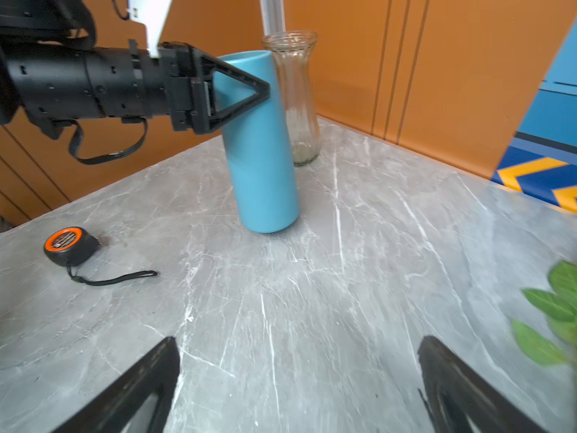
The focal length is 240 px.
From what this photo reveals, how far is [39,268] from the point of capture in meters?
0.40

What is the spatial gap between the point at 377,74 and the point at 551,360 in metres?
0.53

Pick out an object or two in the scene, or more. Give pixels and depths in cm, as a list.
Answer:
- tall blue vase [260, 169]: 31.4 cm

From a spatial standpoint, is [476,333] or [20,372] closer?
[476,333]

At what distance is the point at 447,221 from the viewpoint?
14.83 inches

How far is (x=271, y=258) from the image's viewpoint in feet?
1.20

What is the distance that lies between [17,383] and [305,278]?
0.34 meters

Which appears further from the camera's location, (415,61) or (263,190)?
(415,61)

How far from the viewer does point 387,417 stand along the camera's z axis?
228 millimetres

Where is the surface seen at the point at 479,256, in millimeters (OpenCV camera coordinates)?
(267, 52, 329)

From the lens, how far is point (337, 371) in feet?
0.84

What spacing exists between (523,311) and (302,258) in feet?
0.89

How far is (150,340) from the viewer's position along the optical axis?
303mm

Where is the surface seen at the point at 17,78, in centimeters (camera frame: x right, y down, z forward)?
(-20.6, -9.9, 19.2)

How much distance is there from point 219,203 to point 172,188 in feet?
0.40

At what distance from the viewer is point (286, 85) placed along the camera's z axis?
42.8cm

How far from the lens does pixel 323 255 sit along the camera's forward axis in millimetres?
358

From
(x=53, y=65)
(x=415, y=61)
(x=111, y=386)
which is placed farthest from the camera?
(x=415, y=61)
